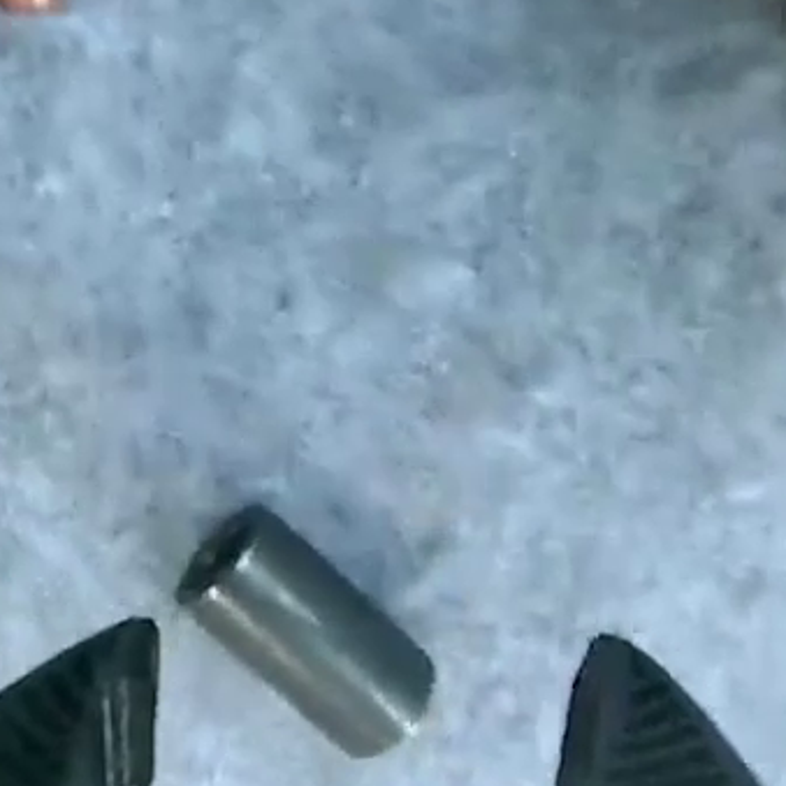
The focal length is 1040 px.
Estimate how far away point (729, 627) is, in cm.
16.9
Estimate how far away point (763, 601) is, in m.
0.167
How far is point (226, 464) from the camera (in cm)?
15.1
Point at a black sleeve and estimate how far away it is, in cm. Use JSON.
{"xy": [307, 631], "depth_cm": 15.4}
